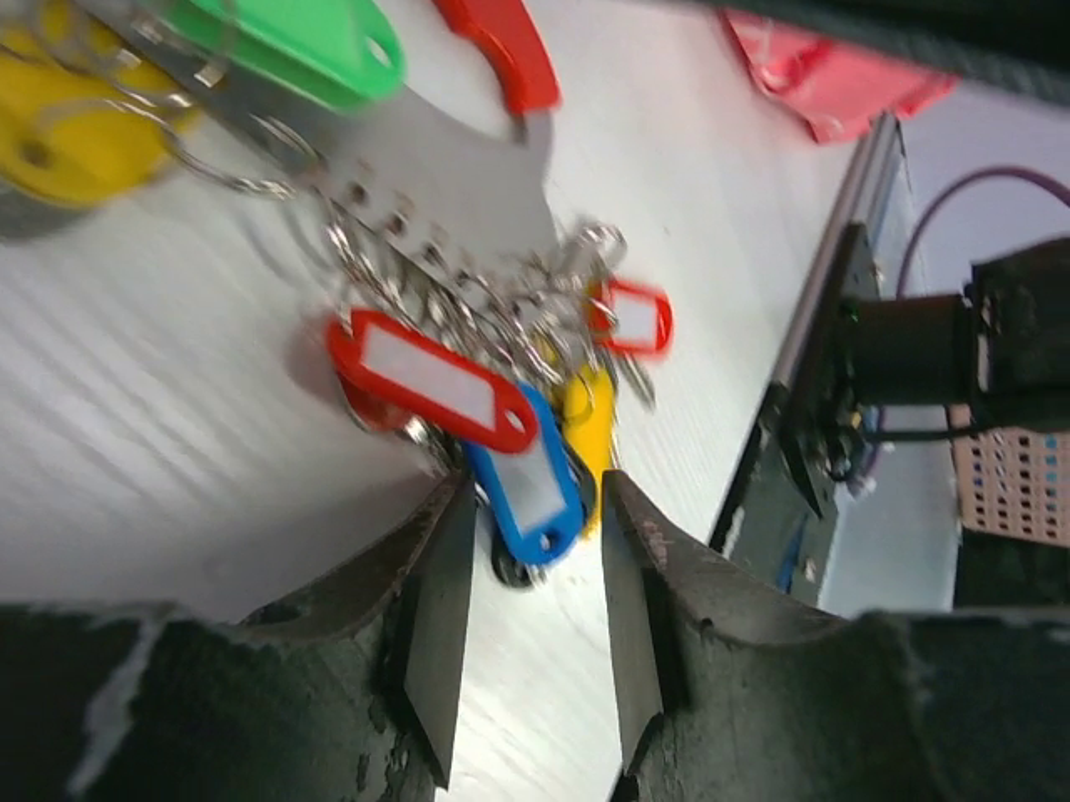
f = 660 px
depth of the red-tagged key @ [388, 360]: 0.124 m
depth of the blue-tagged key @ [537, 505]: 0.159 m
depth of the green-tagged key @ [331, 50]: 0.112 m
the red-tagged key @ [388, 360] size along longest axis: 0.047 m
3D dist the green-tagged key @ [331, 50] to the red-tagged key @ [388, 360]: 0.055 m
